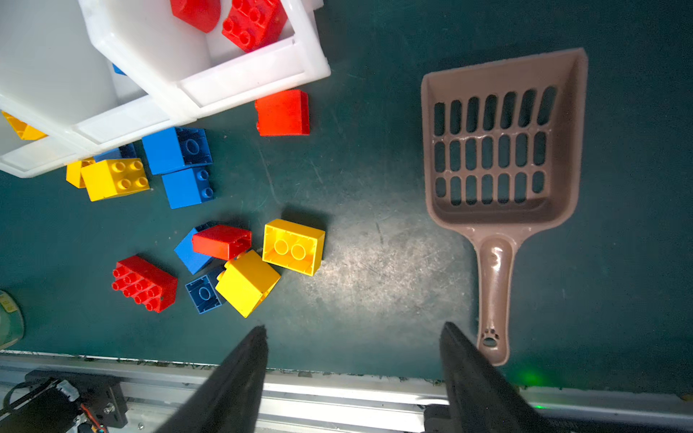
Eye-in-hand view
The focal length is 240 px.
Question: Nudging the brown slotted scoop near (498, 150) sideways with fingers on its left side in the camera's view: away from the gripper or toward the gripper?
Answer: away from the gripper

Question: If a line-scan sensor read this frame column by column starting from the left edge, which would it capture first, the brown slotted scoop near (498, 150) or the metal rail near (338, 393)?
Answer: the metal rail

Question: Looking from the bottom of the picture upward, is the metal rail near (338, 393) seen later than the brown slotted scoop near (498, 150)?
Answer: no

